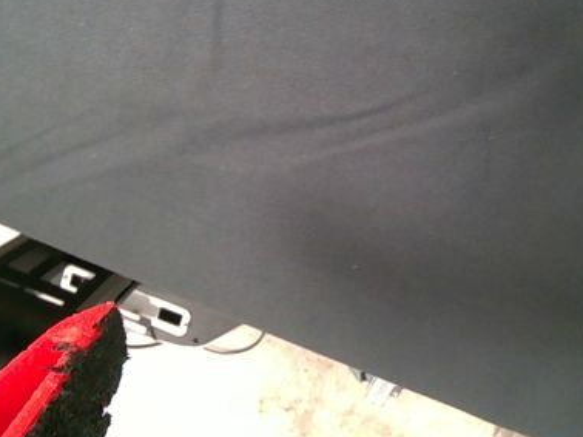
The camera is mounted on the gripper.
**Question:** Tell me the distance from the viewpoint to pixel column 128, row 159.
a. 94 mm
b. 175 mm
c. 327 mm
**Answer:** b

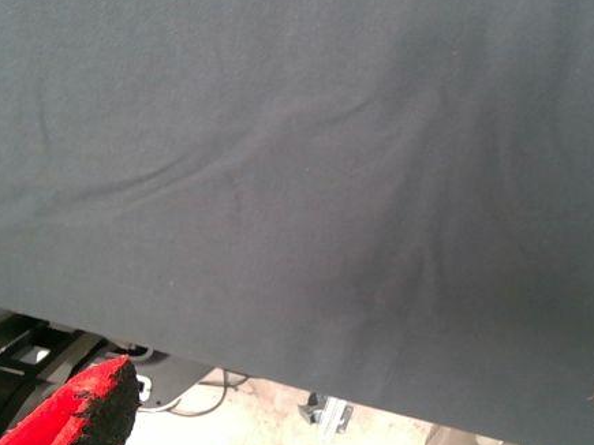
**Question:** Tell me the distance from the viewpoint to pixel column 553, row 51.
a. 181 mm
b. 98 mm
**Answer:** a

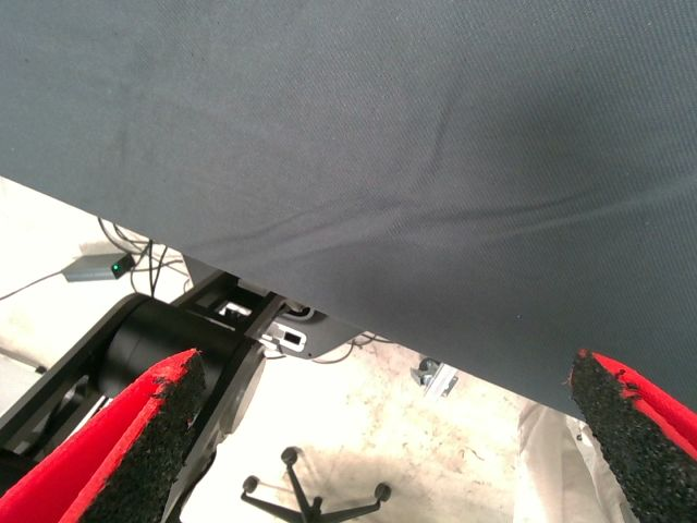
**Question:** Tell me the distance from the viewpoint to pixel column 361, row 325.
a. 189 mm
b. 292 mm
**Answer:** a

